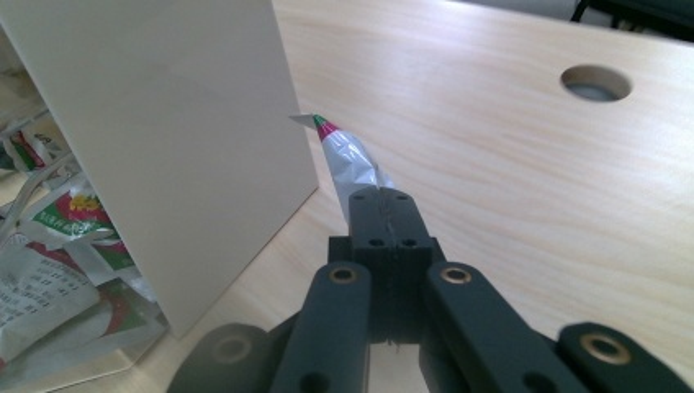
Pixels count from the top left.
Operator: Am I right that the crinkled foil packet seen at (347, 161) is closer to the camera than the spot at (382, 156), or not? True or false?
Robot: True.
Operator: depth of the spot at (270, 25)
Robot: 16 centimetres.
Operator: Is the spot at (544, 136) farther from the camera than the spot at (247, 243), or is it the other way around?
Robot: The spot at (544, 136).
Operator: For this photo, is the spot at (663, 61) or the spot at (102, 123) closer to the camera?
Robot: The spot at (102, 123).
